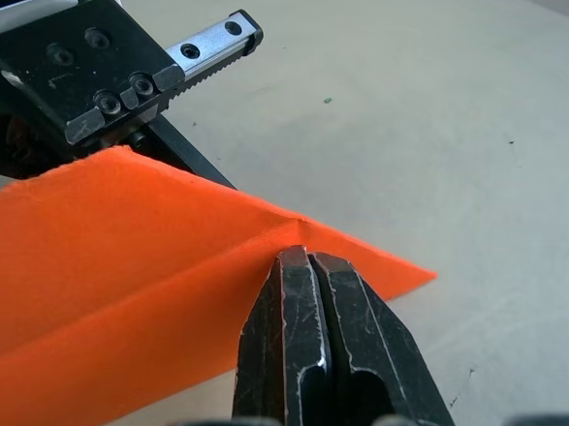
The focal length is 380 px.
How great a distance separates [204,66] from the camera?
124mm

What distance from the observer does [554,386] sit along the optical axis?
0.344 feet

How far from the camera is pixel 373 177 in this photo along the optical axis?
15.7 cm

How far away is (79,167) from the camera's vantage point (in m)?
0.07

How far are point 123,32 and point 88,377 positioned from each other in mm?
94

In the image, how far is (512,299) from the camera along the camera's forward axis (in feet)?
0.39

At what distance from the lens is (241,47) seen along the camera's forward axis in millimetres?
140

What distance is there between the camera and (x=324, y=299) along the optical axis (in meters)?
0.07

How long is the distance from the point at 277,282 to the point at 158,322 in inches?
1.59

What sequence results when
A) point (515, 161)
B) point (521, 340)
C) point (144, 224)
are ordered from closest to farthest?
1. point (144, 224)
2. point (521, 340)
3. point (515, 161)

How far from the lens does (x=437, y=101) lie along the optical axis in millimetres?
184

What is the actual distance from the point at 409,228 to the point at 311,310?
0.08 m

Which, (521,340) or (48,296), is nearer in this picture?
(48,296)

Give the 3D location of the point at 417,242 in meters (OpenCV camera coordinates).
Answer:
(0.048, 0.011, 0.136)

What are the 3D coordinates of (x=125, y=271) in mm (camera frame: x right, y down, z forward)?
(-37, 14, 89)

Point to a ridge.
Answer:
[176, 284]
